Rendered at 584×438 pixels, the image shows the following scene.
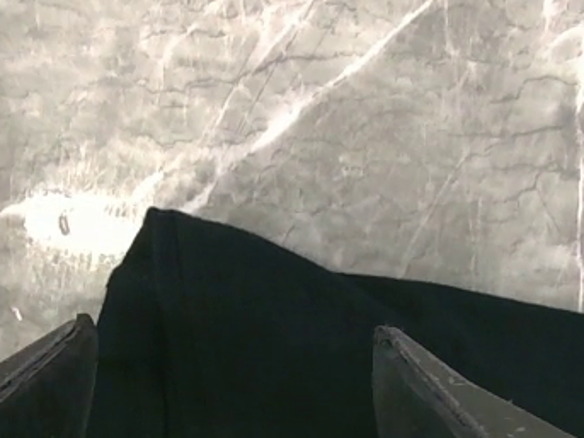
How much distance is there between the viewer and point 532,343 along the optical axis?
0.222 metres

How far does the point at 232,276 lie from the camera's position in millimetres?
205

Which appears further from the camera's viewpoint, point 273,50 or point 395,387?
point 273,50

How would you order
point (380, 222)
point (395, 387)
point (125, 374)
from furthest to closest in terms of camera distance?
point (380, 222), point (125, 374), point (395, 387)

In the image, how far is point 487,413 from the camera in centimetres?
9.4

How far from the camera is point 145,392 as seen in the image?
0.201 meters

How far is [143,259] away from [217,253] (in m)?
0.023

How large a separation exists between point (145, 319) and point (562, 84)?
160 millimetres

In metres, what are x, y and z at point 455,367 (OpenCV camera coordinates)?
(0.053, 0.048, 0.216)

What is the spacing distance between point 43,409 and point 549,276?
17.7cm

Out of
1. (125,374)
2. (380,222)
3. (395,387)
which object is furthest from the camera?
(380,222)

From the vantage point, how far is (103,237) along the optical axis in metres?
0.209

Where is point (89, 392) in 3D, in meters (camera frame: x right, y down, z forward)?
(-0.044, 0.037, 0.140)

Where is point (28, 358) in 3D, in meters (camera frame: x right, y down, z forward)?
(-0.046, 0.024, 0.113)

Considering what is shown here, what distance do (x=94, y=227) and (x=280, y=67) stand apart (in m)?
0.079

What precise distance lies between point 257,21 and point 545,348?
0.470ft

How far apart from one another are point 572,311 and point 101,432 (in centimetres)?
16.2

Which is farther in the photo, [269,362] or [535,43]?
[535,43]

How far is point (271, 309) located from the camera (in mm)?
205

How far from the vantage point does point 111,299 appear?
0.203m

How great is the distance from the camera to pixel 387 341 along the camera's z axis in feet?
0.452

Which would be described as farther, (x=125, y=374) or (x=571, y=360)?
(x=571, y=360)

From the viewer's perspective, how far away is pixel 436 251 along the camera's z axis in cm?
22.5
